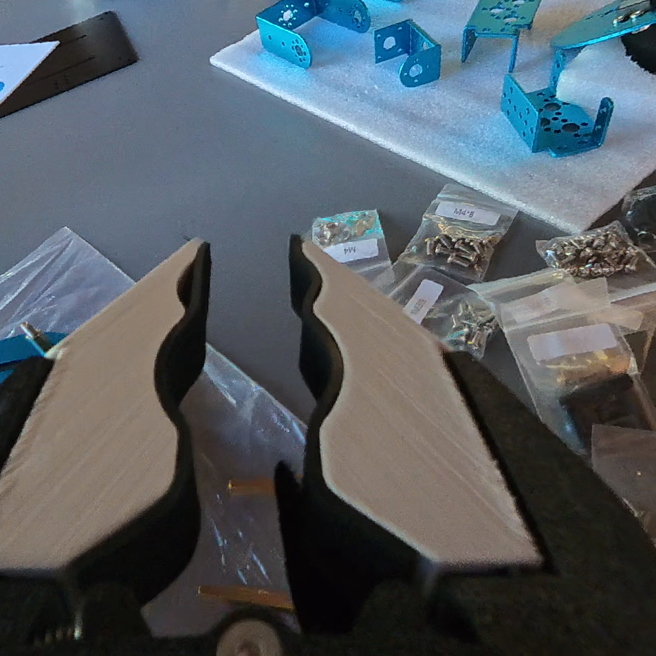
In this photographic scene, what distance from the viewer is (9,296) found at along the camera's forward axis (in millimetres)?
303

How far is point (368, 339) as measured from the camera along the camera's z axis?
0.100m

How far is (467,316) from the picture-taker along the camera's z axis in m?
0.254

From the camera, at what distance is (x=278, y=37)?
0.392 metres

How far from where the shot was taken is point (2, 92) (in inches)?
17.81

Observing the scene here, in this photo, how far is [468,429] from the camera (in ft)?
0.277

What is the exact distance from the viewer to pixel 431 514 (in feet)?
0.237

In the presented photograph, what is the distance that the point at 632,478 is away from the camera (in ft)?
0.677
